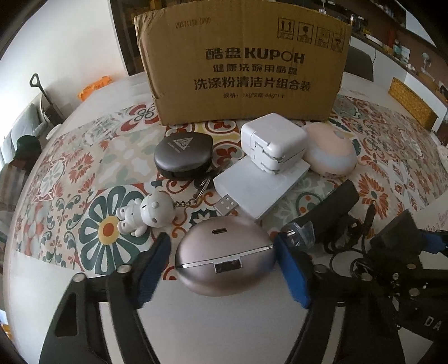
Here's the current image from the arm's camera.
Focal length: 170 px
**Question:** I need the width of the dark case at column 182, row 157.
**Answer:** Probably around 53 mm.

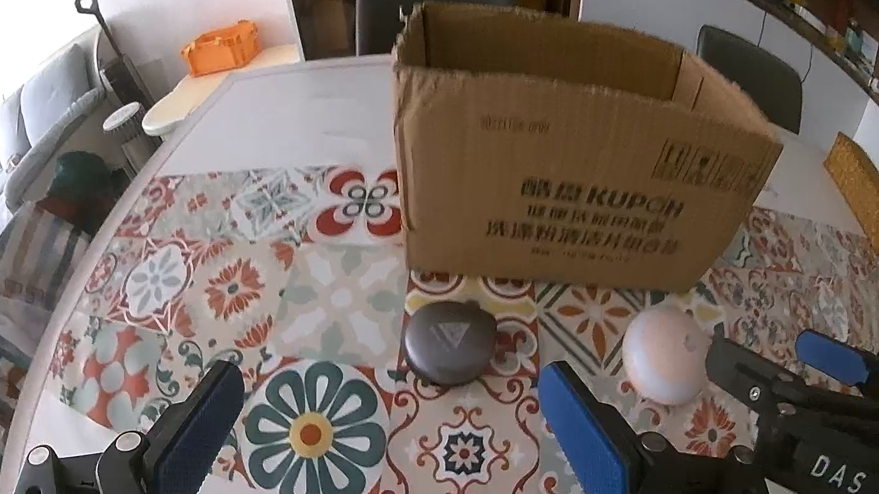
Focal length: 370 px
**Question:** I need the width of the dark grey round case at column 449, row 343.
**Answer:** Probably around 55 mm.

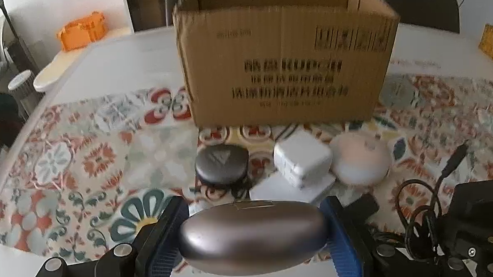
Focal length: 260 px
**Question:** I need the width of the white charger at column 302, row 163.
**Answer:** Probably around 51 mm.

